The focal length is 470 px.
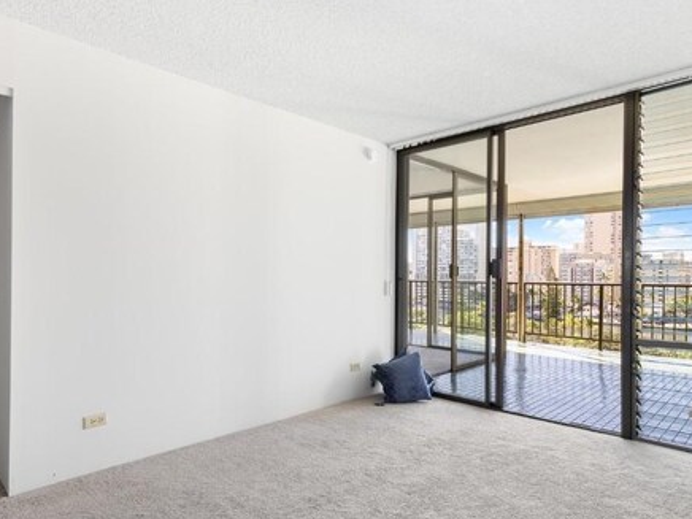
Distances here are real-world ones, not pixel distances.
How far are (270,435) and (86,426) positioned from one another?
41.2 inches

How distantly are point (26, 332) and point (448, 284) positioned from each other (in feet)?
9.69

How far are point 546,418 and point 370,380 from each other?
1.53 m

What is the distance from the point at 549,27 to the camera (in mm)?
2236

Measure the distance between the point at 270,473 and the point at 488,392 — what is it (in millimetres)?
1903

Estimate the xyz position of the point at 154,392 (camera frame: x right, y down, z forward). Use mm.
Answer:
(-1119, 799, 2903)

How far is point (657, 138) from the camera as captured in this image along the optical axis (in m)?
2.85

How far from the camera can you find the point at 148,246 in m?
2.90

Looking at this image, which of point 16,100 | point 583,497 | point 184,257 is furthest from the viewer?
point 184,257

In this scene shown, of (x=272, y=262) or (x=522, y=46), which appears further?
(x=272, y=262)

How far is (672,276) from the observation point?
272 centimetres

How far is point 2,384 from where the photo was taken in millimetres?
2576

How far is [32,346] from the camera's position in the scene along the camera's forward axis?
250 centimetres

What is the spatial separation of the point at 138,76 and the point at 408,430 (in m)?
2.76

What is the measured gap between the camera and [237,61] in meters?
2.81

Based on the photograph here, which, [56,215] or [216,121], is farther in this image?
[216,121]

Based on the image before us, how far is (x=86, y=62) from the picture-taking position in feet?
8.90

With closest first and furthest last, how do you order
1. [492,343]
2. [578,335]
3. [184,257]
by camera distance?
1. [184,257]
2. [492,343]
3. [578,335]

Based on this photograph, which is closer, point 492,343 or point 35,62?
point 35,62

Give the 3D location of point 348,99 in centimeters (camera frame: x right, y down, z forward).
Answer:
(3, -111, 331)

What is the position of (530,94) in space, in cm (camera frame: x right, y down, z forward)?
(125, -111, 305)

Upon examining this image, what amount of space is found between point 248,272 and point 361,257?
1.11 meters

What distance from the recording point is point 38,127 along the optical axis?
2557mm
